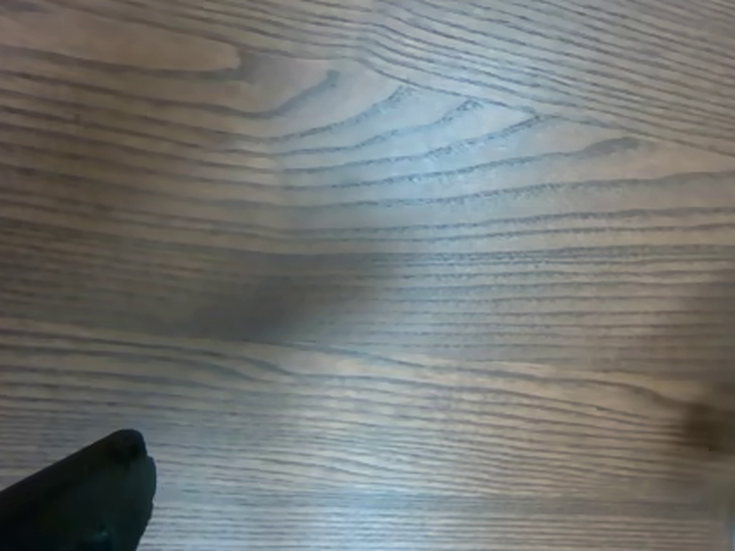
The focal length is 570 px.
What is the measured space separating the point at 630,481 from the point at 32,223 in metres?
0.31

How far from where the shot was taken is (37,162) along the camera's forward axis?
0.23 meters

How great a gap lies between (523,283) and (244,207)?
13.3cm

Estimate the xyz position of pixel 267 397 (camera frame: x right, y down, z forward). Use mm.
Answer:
(-44, 55, 265)

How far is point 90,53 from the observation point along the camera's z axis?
0.746ft

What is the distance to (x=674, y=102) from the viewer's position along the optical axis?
0.26 metres

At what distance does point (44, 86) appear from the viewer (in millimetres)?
228

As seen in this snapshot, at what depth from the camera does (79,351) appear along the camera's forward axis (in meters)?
0.25

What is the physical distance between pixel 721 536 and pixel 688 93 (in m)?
0.26

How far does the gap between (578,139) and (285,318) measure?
6.24 inches

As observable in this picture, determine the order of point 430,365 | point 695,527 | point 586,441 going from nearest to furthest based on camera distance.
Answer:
point 430,365 < point 586,441 < point 695,527

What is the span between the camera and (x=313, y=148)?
24.5 centimetres

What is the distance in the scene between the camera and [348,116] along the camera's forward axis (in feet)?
0.80

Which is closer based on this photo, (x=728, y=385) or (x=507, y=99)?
(x=507, y=99)

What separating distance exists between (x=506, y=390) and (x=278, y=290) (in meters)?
0.12

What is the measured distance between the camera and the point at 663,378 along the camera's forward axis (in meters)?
0.29

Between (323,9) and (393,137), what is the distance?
0.06 metres

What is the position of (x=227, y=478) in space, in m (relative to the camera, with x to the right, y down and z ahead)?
(-0.063, 0.092, 0.270)

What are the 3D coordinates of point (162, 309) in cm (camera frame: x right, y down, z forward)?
(-8.6, 1.4, 25.1)

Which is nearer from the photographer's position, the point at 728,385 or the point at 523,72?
the point at 523,72

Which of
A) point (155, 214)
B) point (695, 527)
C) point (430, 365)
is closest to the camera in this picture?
point (155, 214)

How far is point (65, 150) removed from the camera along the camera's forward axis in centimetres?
23.4
